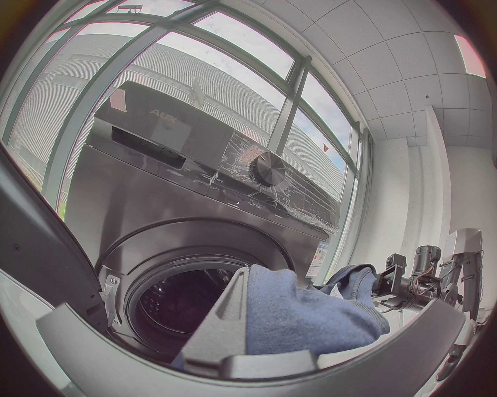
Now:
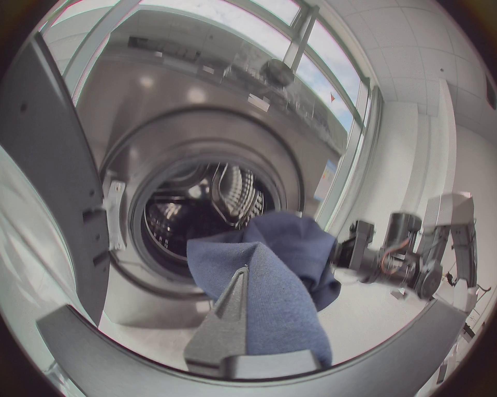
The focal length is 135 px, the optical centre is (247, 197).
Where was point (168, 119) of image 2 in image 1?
[157, 229]
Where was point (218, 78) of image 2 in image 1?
[205, 187]
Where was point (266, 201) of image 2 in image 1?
hidden
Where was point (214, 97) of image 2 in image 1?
[201, 207]
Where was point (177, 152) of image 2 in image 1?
[167, 259]
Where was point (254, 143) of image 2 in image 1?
[242, 244]
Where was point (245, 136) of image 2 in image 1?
[233, 240]
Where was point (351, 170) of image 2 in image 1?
[348, 216]
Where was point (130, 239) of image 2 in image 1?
[126, 319]
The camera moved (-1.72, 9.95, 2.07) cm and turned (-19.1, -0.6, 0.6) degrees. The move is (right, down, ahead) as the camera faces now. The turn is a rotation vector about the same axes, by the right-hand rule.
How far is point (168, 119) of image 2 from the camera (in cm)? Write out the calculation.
Match in image 1: (157, 229)
Lens distortion: too large to triangulate
Depth by eye ≈ 15.5 cm
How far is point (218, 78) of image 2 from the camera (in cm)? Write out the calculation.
Match in image 1: (205, 187)
Lens distortion: too large to triangulate
Depth by eye ≈ 15.3 cm
